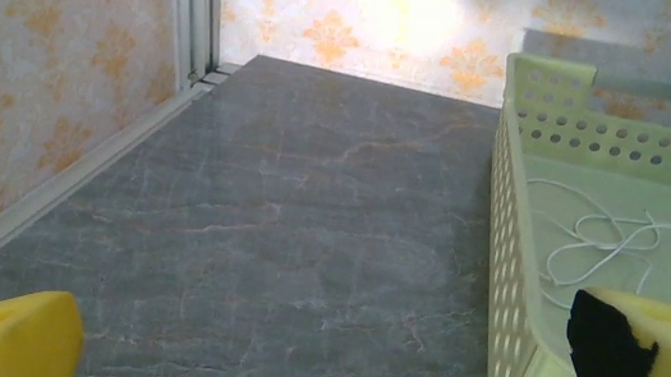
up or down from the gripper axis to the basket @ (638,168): down
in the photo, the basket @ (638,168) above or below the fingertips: above
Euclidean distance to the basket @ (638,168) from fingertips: 15 inches
